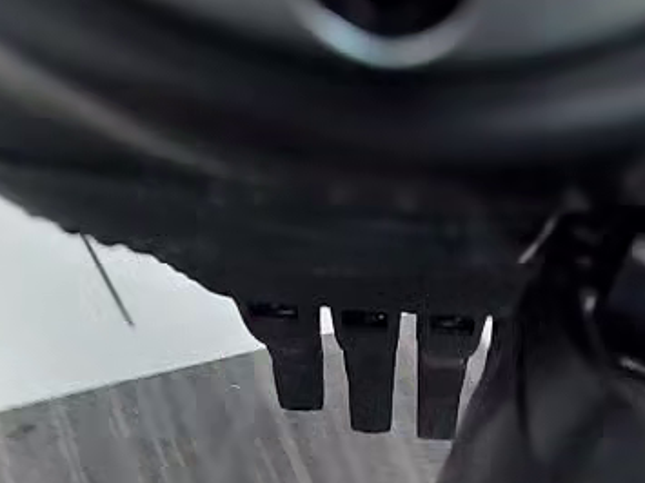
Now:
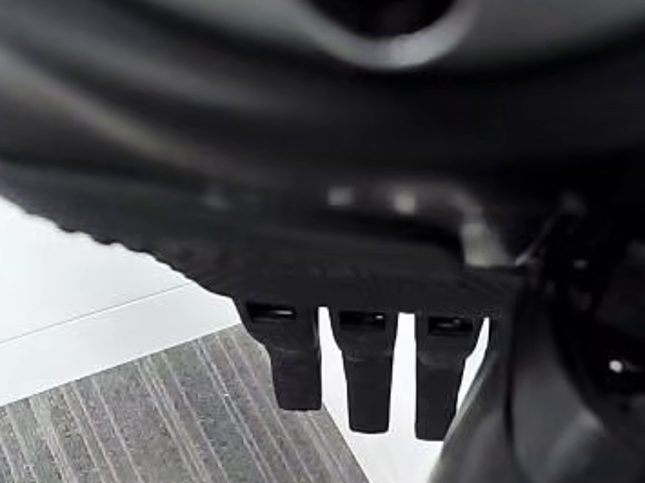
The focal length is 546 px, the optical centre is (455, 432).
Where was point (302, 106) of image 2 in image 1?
on the gripper
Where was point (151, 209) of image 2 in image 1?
on the gripper
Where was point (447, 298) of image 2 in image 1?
on the gripper
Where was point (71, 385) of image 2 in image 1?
hidden
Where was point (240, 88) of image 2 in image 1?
on the gripper
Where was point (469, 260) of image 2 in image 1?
on the gripper
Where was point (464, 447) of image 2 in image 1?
on the gripper
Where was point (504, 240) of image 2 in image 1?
on the gripper
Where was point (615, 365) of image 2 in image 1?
on the gripper
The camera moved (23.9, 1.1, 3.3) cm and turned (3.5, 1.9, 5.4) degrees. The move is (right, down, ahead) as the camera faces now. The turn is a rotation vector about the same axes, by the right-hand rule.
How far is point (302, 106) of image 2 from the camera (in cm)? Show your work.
Same point in image 1: it moves with the camera, so can't triangulate
Estimated depth: about 4.7 cm
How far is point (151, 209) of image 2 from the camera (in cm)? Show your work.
Same point in image 1: it moves with the camera, so can't triangulate
Estimated depth: about 5.6 cm
